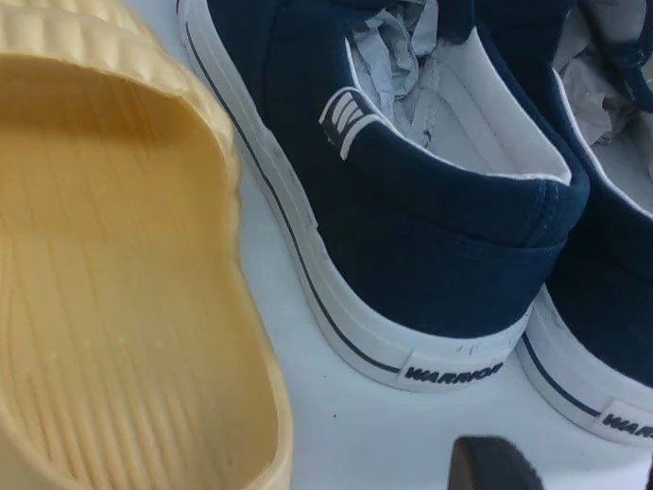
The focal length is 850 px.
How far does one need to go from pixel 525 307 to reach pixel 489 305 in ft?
0.060

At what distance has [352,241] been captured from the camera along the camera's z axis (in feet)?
0.812

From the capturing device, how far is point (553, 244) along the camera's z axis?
234 mm

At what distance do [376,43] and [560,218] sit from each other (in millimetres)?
106

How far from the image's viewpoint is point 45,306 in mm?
222

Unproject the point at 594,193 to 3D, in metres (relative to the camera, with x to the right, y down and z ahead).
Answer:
(0.075, -0.014, 0.251)

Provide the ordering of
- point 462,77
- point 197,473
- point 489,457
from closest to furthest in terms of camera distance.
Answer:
point 489,457 < point 197,473 < point 462,77

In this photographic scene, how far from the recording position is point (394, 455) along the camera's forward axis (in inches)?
9.51

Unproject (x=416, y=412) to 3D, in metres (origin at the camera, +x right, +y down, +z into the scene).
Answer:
(0.027, 0.050, 0.256)

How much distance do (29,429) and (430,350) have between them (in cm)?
11.3

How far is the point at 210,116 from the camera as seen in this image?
0.240m

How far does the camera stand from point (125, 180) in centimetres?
26.2

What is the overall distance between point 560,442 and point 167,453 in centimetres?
12.6

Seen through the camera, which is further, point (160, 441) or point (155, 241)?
point (155, 241)

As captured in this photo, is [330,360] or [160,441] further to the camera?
[330,360]

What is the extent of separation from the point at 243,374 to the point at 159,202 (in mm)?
67

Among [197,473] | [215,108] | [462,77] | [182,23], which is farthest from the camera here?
[182,23]

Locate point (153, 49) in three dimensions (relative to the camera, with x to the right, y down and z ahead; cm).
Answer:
(-4.8, -5.4, 23.7)

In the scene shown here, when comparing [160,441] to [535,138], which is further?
[535,138]

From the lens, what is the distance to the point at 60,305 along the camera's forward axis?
0.736 ft

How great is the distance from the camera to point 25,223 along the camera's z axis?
0.241 m

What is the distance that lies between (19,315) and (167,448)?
5.4 cm

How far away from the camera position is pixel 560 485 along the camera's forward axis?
25.2 cm
